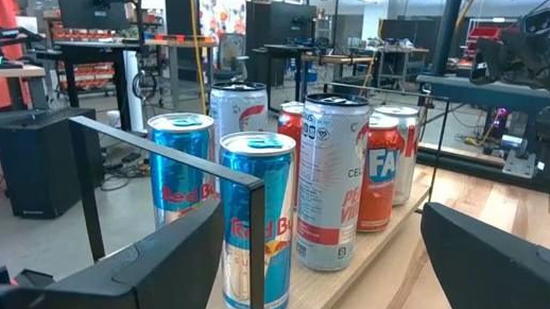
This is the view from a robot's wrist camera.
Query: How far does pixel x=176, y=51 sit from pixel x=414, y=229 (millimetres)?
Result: 4493 mm.
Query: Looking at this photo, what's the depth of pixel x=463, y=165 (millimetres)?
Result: 708 mm.
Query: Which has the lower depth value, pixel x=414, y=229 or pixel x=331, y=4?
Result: Pixel x=414, y=229.
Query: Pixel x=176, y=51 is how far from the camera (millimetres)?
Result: 4482 mm.
